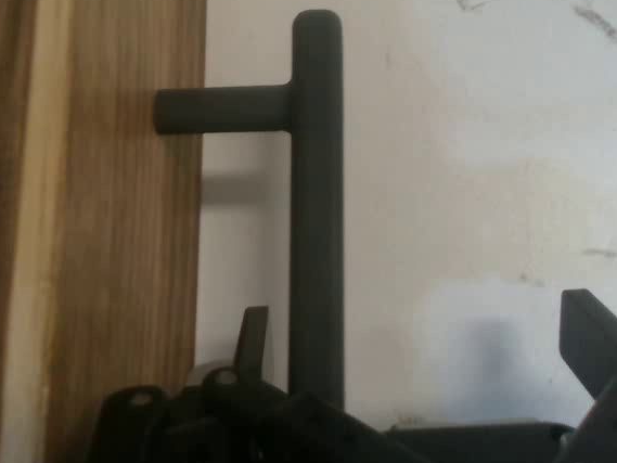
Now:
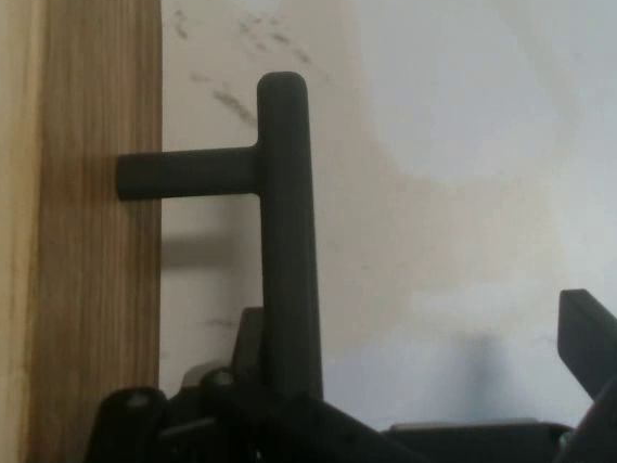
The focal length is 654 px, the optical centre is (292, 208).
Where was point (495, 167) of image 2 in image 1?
out of view
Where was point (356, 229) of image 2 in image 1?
out of view
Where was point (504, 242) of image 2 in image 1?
out of view
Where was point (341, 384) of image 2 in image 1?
out of view
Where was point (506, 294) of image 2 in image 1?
out of view
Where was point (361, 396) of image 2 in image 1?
out of view
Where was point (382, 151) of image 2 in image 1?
out of view
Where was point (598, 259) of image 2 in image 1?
out of view
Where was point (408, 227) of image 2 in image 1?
out of view
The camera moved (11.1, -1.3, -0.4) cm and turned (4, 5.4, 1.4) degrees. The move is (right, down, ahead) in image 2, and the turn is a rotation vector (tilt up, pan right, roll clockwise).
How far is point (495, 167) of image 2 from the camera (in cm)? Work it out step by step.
Same point in image 1: out of view, so can't triangulate
Depth by eye ≈ 24.9 cm
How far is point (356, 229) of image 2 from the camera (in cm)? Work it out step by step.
Same point in image 1: out of view, so can't triangulate
Depth by eye ≈ 24.6 cm
